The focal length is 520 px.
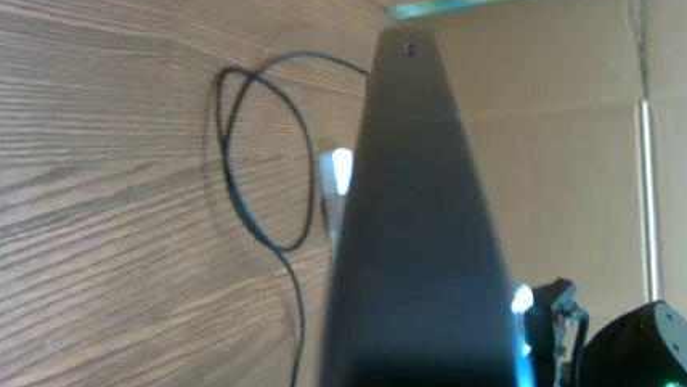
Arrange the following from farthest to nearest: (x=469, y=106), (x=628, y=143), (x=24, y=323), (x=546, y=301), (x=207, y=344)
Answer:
(x=469, y=106) > (x=628, y=143) > (x=207, y=344) > (x=24, y=323) > (x=546, y=301)

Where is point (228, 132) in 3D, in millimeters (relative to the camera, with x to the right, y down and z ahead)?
(-109, -58, 527)

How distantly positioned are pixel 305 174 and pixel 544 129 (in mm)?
538

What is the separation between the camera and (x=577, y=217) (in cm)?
94.9

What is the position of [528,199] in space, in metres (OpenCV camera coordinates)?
(0.363, 0.012, 0.985)

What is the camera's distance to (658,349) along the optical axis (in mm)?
270

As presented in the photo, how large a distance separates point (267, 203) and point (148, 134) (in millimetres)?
167

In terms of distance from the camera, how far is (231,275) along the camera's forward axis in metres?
0.507

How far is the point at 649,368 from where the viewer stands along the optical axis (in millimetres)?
272

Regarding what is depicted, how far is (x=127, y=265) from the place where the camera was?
0.403m

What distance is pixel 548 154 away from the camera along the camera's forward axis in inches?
37.96

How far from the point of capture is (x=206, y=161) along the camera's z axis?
0.494 metres

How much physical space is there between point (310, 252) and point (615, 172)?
61.6 centimetres

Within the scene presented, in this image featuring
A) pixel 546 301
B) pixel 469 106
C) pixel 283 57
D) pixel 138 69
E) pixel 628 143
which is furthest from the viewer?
pixel 469 106

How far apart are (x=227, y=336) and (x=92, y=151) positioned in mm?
204

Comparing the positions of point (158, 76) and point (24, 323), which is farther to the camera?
point (158, 76)

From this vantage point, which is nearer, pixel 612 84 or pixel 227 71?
pixel 227 71

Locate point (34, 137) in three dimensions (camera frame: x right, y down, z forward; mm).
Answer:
(-190, -34, 351)

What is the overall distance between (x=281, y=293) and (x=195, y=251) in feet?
0.464

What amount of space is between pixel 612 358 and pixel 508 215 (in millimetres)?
738

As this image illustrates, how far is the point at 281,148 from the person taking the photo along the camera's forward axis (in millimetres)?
610

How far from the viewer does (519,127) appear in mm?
983

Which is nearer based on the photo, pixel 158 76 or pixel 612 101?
pixel 158 76
